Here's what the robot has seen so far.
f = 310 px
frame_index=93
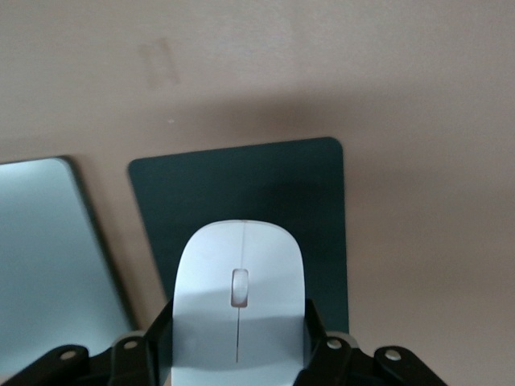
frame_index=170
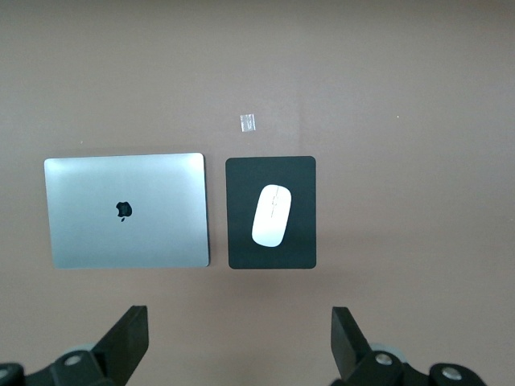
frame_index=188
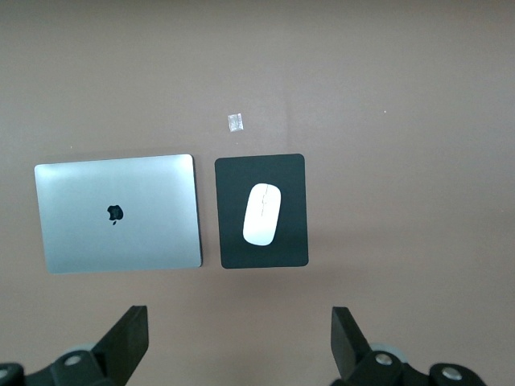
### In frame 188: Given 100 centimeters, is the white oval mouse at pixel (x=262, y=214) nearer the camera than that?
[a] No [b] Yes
b

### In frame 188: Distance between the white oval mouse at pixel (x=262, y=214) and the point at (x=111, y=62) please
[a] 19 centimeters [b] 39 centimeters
b

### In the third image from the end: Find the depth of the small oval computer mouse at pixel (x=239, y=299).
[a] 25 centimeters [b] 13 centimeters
b

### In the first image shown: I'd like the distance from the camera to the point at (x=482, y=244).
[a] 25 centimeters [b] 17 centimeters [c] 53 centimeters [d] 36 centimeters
a

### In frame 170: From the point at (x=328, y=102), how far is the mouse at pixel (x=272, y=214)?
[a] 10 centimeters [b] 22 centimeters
b

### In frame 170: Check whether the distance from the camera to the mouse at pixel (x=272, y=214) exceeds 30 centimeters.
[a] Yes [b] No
a

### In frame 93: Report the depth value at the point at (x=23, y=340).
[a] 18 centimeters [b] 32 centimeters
b

